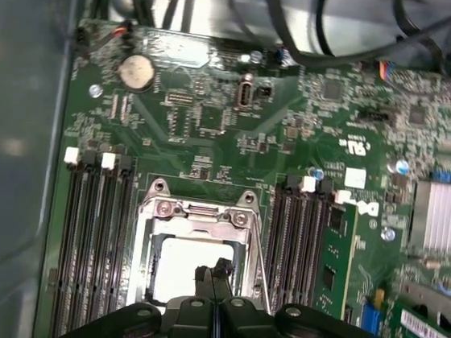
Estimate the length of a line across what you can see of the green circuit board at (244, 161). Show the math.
Physical span: about 22.7 cm
Endpoints: (64, 117), (411, 203)
Span in pixels = sqrt((411 - 64)^2 + (203 - 117)^2) = 357 px
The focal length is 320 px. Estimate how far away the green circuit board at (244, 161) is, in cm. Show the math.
Depth = focal length * physical span / span in pixels = 320 * 22.7 / 357 = 20.3 cm
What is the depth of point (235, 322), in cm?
10.0
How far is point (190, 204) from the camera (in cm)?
19.2
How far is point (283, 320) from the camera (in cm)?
10.4
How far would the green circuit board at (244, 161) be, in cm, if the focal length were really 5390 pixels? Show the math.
Depth = focal length * physical span / span in pixels = 5390 * 22.7 / 357 = 342.7 cm
